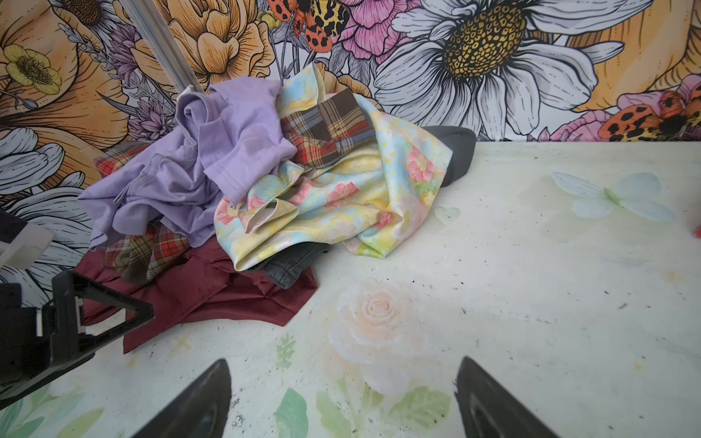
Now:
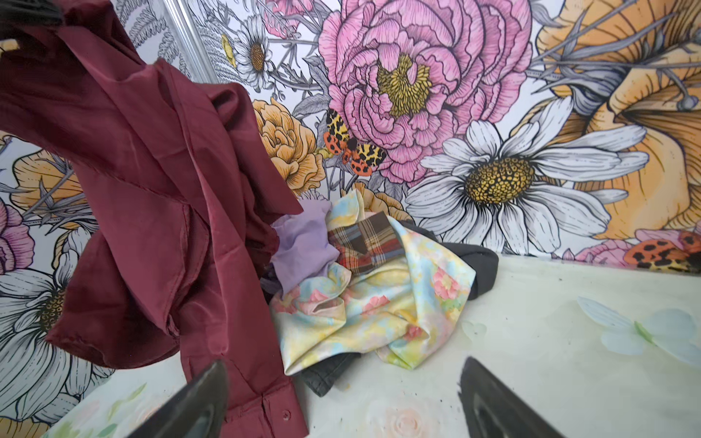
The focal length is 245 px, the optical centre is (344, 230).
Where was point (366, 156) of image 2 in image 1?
[323, 19]
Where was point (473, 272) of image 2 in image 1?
[450, 152]
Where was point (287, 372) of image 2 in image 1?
[239, 267]
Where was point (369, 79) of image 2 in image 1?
out of view
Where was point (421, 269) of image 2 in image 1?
[394, 148]
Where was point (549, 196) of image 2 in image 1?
[537, 60]
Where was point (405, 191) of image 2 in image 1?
[373, 71]
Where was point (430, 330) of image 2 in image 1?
[403, 213]
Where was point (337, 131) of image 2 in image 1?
out of view
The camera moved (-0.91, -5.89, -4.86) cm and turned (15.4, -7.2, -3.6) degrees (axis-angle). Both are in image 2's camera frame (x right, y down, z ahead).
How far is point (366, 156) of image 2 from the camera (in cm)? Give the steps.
Match in image 1: (323, 19)
Lens distortion: small, but non-square pixels can throw off triangulation
Depth by eye: about 53.7 cm
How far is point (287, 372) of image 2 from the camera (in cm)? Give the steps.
Match in image 1: (239, 267)
Lens distortion: small, but non-square pixels can throw off triangulation
Depth by eye: about 28.3 cm
